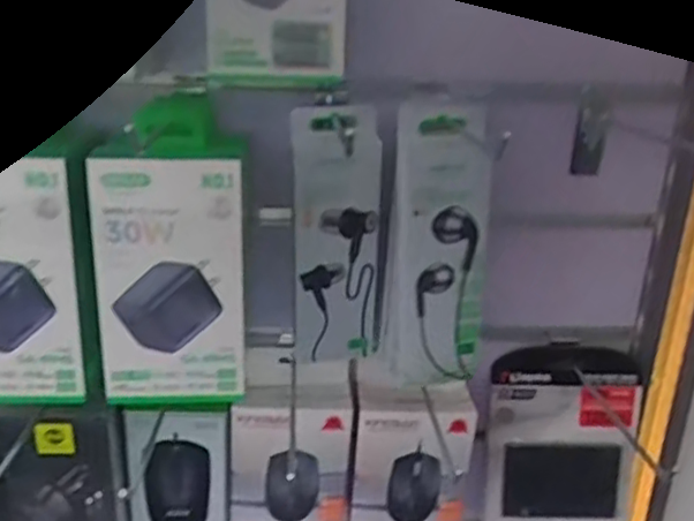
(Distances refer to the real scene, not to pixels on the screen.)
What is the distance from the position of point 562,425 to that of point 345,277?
251mm

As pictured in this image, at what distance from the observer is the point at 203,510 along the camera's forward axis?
603 millimetres

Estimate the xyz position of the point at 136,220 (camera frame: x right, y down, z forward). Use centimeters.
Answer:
(-12.5, -2.4, 43.9)

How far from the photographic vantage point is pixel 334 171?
488 millimetres

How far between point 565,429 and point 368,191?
29.2 centimetres

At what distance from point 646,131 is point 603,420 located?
0.797 feet

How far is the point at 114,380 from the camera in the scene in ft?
1.56

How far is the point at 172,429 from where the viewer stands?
564 millimetres

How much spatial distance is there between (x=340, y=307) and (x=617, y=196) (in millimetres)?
281

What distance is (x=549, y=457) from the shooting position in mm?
638

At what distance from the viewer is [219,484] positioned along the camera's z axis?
1.947 feet

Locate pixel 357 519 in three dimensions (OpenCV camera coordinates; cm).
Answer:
(0.9, 22.1, 62.9)

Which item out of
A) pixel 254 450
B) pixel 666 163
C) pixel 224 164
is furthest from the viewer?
pixel 254 450

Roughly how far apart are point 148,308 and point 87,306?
3.7 cm

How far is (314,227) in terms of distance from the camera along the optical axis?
0.51 m

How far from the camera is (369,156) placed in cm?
48.3

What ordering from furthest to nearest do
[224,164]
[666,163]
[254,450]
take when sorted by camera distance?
[254,450]
[666,163]
[224,164]

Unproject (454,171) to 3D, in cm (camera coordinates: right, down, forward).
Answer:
(6.8, -5.6, 46.6)

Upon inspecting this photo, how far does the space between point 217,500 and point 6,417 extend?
17.8 cm

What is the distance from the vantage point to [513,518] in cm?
64.9

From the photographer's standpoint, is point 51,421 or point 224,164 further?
point 51,421

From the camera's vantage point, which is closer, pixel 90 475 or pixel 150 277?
pixel 150 277

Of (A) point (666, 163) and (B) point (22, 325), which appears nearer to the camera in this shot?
(B) point (22, 325)
